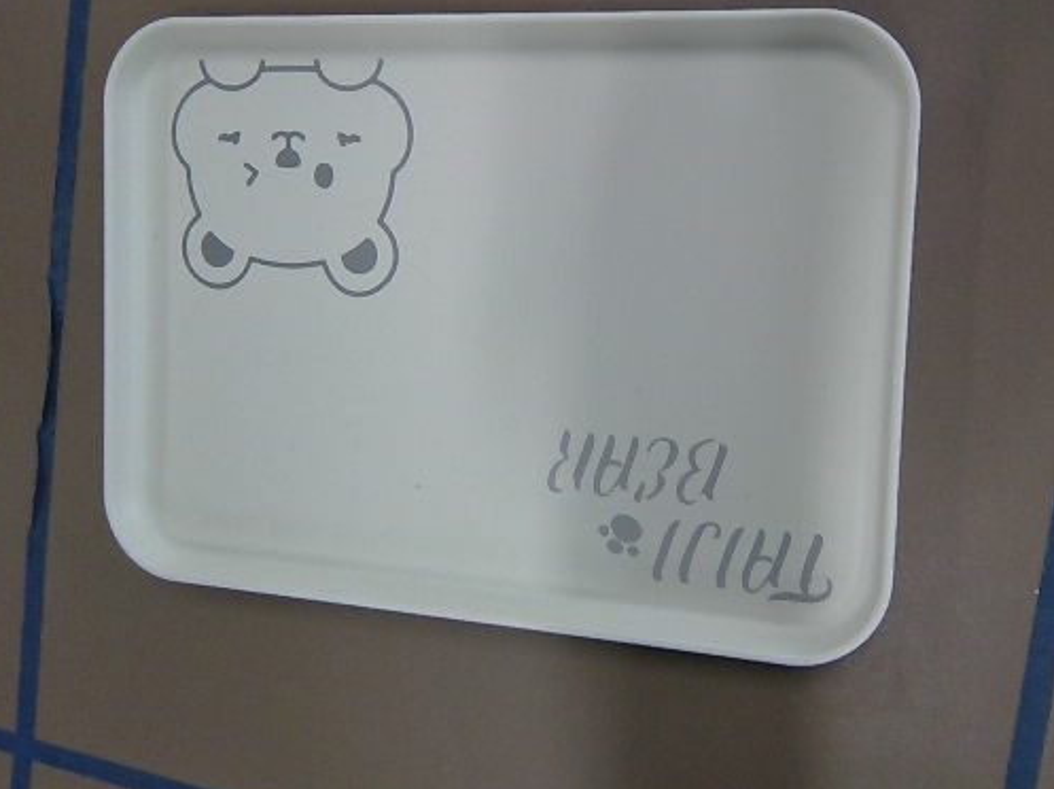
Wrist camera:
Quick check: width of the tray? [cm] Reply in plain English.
The tray is roughly 30.9cm across.
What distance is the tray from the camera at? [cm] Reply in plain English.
From the lens, the tray is about 36.5cm away.
